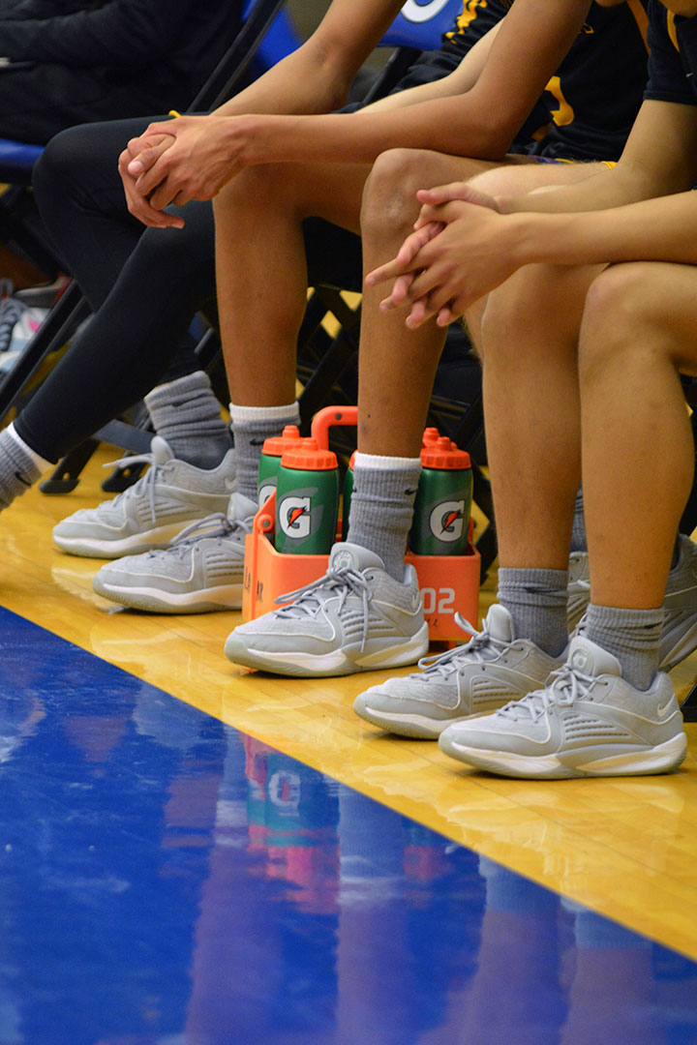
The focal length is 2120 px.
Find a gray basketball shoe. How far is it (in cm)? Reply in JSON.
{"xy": [577, 726], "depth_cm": 240.8}
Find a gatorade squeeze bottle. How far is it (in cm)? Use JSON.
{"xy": [442, 500], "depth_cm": 289.6}
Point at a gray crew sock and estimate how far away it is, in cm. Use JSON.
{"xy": [383, 507], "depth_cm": 277.9}
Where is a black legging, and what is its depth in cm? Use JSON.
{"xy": [132, 286], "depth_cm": 313.3}
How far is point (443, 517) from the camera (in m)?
2.899
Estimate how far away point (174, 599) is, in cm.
300.8
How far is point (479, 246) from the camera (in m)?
2.373
